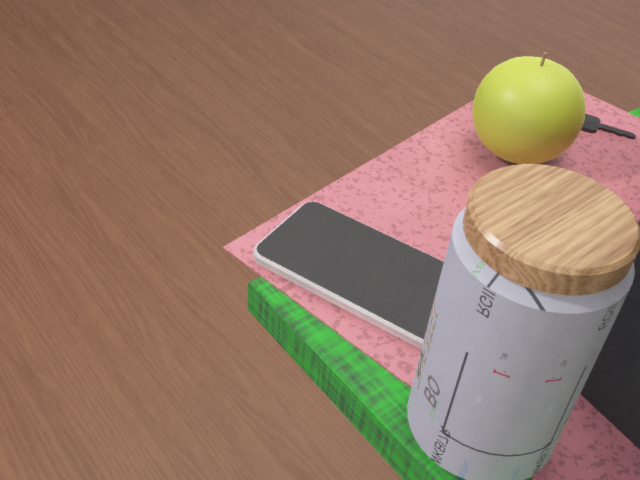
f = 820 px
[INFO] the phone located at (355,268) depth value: 20 in
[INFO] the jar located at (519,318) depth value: 13 in
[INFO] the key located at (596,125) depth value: 27 in
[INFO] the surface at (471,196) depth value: 14 in
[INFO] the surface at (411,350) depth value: 19 in
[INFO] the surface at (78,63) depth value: 81 in
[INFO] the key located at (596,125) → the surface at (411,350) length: 12 in
